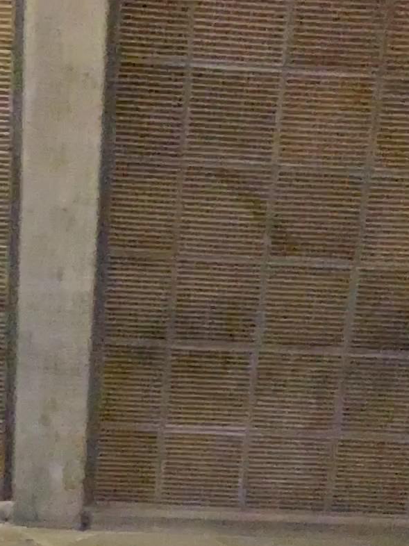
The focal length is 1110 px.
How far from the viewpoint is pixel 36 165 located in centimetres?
293

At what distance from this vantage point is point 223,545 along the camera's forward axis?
10.3 ft

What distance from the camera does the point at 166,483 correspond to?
318cm

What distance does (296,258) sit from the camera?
306 cm

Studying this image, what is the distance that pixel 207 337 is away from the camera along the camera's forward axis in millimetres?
3092

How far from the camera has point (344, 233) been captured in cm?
306

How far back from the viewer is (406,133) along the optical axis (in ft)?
9.88

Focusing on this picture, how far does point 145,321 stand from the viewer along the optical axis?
307 centimetres
